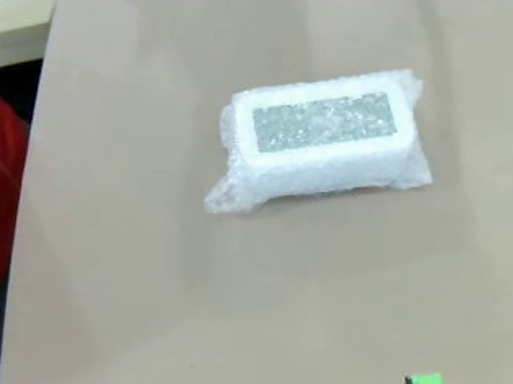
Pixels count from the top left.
What is the true length of the dark label, not its size in pixels?
A: 40 cm
B: 11 cm
C: 21 cm
D: 76 cm
Answer:
B
